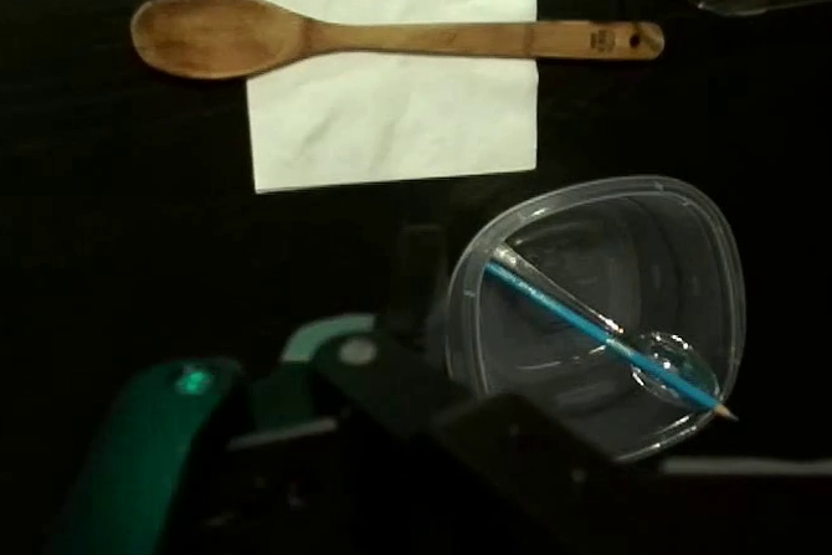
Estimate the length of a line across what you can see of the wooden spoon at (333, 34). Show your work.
True size ≈ 29.8 cm
Edge pixels: (132, 34), (662, 34)
Size in the image = 662 - 132 = 530 px
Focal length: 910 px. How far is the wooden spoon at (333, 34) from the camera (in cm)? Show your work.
Depth = focal length · true size / size in the image = 910 · 29.8 / 530 = 51.2 cm
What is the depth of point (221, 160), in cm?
48.9
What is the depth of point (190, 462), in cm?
9.4
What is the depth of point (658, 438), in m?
0.503
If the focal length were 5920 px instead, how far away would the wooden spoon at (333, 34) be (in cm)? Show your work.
Depth = focal length · true size / size in the image = 5920 · 29.8 / 530 = 332.9 cm
